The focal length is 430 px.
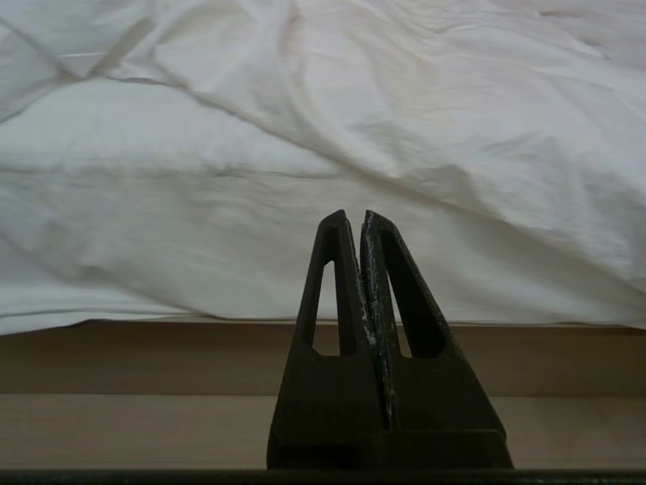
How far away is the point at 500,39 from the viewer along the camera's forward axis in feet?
1.867

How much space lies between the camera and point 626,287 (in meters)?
0.559

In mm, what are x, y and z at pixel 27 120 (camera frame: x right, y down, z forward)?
(-328, -135, 485)

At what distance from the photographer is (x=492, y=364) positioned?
2.522ft

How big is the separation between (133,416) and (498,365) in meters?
0.663

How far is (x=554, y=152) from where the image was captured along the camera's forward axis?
0.445m

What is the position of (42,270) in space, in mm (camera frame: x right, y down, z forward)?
(-358, 35, 555)

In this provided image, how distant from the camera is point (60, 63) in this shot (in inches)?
19.83

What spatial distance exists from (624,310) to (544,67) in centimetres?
33.8

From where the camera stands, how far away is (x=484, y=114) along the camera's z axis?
457 mm

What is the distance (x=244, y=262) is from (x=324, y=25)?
32.1cm

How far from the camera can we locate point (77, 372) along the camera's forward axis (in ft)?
2.524

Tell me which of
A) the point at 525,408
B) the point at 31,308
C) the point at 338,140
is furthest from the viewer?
the point at 525,408

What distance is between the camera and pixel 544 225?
46.6cm

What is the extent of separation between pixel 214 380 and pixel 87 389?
9.43 inches

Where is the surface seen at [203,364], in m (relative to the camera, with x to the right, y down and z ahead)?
(-0.207, 0.210, 0.755)

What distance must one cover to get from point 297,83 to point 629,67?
408 mm

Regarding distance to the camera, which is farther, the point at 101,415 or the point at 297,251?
the point at 101,415

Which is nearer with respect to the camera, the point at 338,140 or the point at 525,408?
the point at 338,140

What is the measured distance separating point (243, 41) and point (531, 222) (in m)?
0.389

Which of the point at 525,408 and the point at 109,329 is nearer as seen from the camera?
the point at 109,329

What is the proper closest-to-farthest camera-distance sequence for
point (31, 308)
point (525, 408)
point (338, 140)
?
point (338, 140), point (31, 308), point (525, 408)

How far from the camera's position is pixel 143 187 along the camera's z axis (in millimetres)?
491
